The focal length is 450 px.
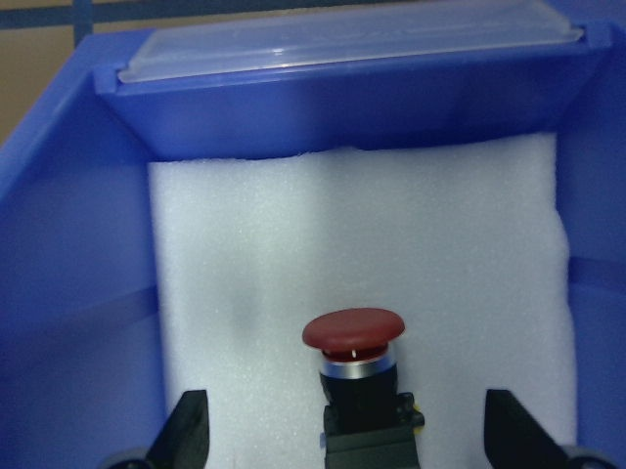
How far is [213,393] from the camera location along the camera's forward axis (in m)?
0.195

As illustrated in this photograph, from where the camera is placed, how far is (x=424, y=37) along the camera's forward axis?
0.510ft

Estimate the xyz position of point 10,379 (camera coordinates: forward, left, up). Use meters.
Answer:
(0.112, 0.076, -0.036)

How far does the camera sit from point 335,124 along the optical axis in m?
0.179

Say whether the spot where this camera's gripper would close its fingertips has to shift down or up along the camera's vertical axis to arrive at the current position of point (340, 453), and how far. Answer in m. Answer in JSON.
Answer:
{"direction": "down", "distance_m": 0.021}

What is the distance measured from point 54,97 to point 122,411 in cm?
11.1

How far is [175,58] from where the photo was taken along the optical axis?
0.529ft

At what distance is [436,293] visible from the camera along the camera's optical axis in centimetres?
19.1

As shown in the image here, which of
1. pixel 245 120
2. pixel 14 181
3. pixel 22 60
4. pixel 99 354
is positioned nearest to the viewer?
pixel 14 181

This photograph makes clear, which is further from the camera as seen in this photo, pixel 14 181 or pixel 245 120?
pixel 245 120

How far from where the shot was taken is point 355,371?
6.43 inches

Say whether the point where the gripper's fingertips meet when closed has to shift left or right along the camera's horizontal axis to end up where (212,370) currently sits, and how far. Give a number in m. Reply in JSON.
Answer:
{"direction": "left", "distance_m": 0.056}

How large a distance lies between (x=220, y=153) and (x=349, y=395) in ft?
0.362

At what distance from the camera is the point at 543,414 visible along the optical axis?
191 millimetres

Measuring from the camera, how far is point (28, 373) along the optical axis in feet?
0.390

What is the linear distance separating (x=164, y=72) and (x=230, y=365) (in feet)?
0.392

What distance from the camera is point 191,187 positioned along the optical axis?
19.3 centimetres

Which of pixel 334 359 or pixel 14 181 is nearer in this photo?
pixel 14 181

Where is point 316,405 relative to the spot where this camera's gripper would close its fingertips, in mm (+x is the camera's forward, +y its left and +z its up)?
(33, 12, -15)

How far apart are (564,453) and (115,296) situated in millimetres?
147

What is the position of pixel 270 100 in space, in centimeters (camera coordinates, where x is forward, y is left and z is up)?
(16.5, 1.6, 5.0)

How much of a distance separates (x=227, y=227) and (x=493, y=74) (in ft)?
0.386

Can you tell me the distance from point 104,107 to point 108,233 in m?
0.045

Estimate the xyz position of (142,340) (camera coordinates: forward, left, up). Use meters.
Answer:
(0.180, 0.069, -0.041)

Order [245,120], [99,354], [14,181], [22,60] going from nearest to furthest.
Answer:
[14,181]
[99,354]
[245,120]
[22,60]

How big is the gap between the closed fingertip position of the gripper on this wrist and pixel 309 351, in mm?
37
